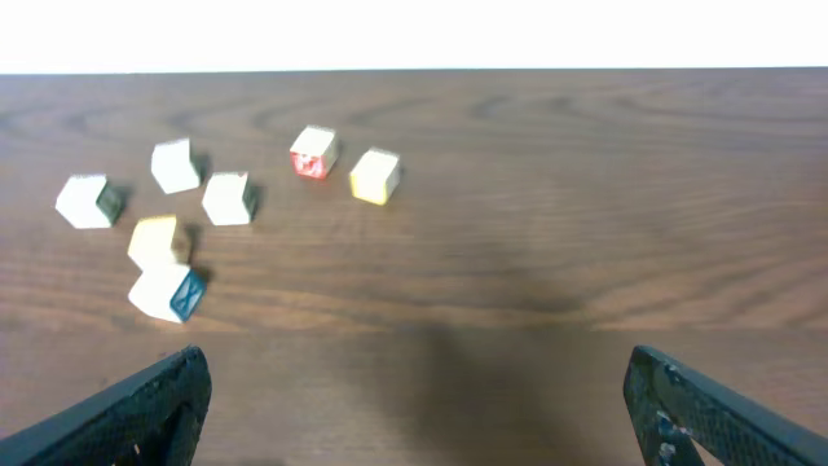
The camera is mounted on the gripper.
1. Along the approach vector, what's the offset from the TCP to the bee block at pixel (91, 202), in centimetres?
24.3 centimetres
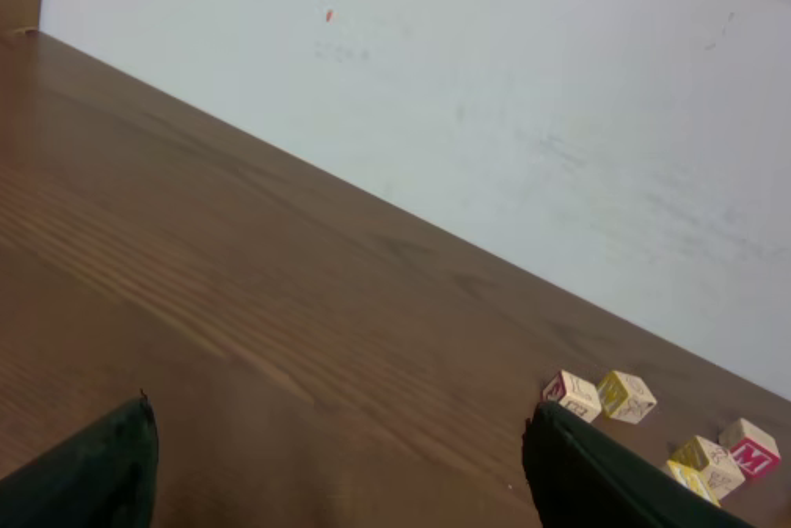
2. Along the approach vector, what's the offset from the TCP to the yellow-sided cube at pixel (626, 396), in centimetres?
24.9 centimetres
